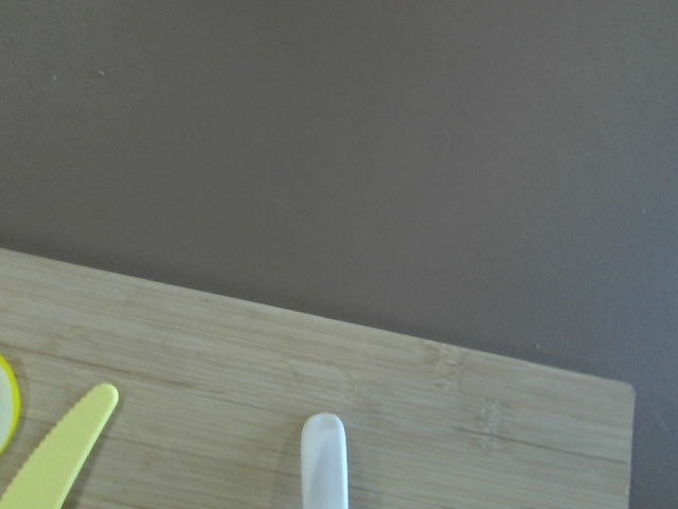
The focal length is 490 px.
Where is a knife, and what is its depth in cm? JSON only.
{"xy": [43, 481], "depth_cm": 17.9}
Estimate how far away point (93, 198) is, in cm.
22.7
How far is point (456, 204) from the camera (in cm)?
24.2
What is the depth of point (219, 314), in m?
0.204
